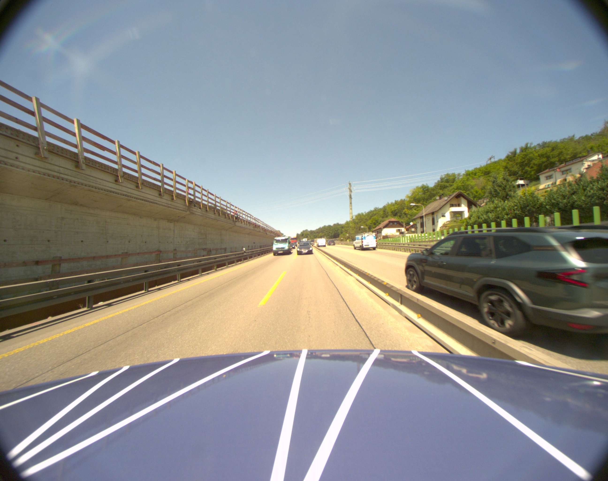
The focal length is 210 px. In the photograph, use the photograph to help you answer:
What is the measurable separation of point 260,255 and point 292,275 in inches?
787

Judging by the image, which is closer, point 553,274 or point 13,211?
point 553,274

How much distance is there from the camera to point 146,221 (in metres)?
12.3

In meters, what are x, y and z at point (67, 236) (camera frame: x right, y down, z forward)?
(-9.13, -0.24, 8.20)

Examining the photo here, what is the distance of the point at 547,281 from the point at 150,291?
37.3 feet

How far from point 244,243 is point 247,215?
4.64 metres

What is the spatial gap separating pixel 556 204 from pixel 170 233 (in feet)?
91.0

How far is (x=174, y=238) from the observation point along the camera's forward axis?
14900mm

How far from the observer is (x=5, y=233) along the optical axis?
6.52 m

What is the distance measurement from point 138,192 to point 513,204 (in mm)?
28800

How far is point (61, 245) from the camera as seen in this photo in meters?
8.01

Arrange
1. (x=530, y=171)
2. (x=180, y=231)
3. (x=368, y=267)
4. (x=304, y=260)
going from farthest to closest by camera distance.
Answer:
1. (x=530, y=171)
2. (x=304, y=260)
3. (x=180, y=231)
4. (x=368, y=267)

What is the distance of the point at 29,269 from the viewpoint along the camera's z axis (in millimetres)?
5961

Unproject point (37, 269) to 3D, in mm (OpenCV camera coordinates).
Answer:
(-7631, 759, 6083)

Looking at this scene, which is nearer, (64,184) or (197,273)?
(64,184)

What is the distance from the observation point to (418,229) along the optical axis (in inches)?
2631

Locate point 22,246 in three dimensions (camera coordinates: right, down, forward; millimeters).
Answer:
(-9123, 118, 6893)

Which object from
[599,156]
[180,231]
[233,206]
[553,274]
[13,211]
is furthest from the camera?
[599,156]

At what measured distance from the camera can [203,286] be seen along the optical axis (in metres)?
8.93

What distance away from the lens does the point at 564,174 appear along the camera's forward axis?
5199 cm

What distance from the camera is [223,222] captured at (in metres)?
21.2

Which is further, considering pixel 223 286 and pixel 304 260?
pixel 304 260

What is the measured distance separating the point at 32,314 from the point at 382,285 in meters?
7.49
